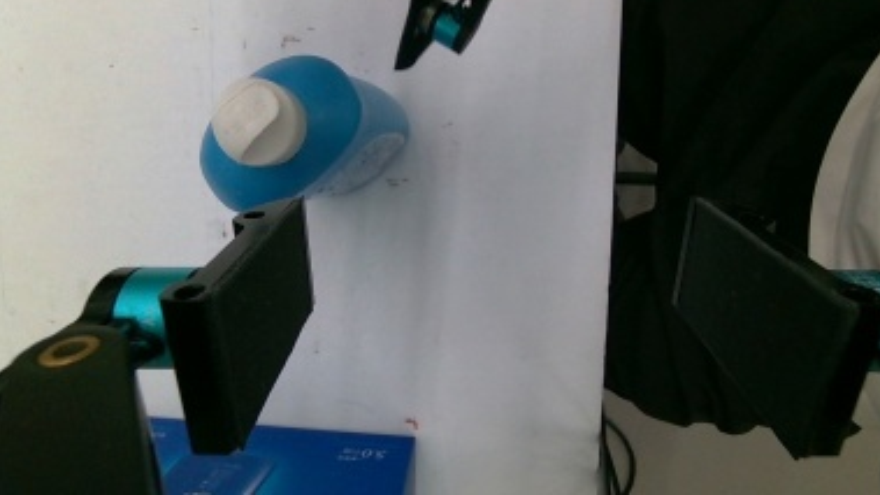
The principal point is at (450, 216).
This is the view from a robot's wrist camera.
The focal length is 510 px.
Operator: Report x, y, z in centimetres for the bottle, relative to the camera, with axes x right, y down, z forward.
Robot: -5.7, -3.5, 20.1
